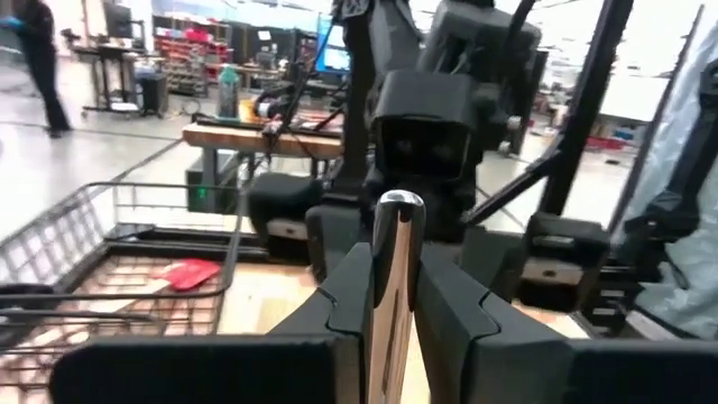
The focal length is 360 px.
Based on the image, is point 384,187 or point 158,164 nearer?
point 384,187

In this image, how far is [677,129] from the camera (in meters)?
1.784

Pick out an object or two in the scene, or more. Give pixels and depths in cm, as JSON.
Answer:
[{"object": "silver metal knife", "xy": [392, 269], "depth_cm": 9.5}]

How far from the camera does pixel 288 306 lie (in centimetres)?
51.2

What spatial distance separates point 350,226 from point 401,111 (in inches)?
2.36

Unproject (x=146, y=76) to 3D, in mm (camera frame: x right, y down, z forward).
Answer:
(-2650, -1577, 4431)

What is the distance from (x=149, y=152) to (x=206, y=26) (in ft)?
6.294

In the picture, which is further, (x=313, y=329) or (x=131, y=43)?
(x=131, y=43)

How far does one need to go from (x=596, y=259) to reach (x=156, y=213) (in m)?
0.744

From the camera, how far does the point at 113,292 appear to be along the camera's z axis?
0.489 m

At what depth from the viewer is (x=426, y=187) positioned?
0.641ft

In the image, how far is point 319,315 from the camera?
0.065 metres

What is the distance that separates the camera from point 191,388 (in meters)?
0.036

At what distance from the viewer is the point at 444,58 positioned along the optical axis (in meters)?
0.215

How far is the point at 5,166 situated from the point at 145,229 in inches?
125.70

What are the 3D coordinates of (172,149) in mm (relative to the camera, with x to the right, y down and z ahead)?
(-1929, -562, 3678)

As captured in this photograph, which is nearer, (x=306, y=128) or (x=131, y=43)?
(x=306, y=128)

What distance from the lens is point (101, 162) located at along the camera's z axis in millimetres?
3113
